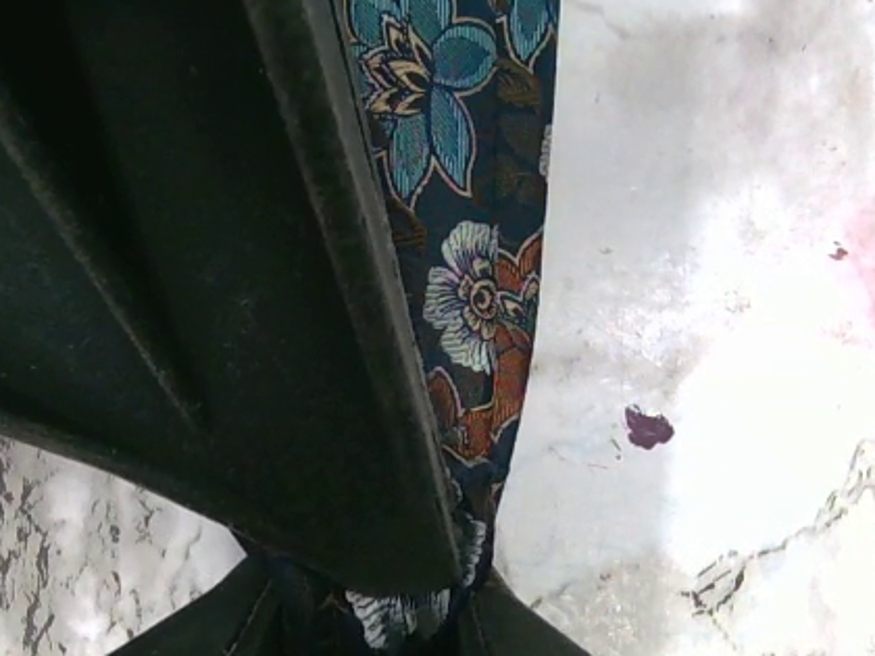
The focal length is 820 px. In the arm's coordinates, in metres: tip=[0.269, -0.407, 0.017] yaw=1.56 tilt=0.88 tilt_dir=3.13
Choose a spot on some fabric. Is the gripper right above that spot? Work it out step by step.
Fabric: at (451, 23)
Going straight down, the gripper lands at: (376, 554)
Error right in the picture ≈ 0.013 m
Error up in the picture ≈ 0.092 m
Picture right, in the arm's axes = (cos(yaw), sin(yaw)) = (cos(1.56), sin(1.56)) = (0.011, 1.000)
Picture up, in the arm's axes = (-sin(yaw), cos(yaw)) = (-1.000, 0.011)
Move = error right × picture right + error up × picture up = 0.013 × (0.011, 1.000) + 0.092 × (-1.000, 0.011) = (-0.092, 0.014) m
New position = tip + move = (0.269, -0.407) + (-0.092, 0.014) = (0.177, -0.393) m
Length of the move = √((-0.092)² + 0.014²) = 0.093 m
Lined up (within 0.02 m)? 0.093 ≥ 0.02, so no
